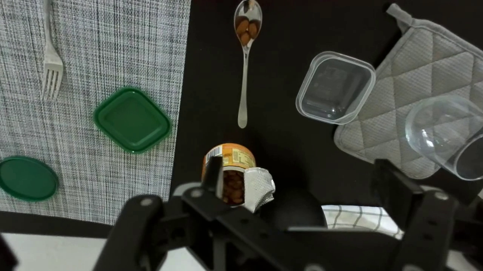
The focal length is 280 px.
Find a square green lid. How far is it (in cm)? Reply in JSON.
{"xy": [131, 119], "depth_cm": 39.0}
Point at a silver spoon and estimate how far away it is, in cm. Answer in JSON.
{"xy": [247, 18], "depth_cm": 32.9}
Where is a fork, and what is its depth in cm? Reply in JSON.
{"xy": [53, 61], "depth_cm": 34.5}
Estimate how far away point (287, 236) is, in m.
0.082
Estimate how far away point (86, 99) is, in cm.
37.6
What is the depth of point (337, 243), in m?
0.090
